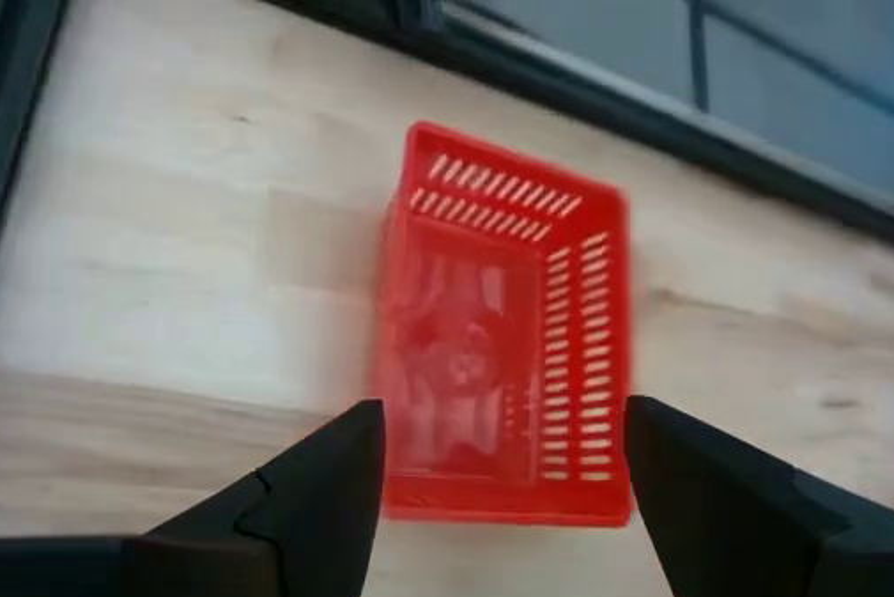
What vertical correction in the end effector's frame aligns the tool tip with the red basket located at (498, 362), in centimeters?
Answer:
Down 6.1 cm.
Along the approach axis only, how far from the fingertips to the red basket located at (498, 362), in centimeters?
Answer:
Roughly 16.8 cm.
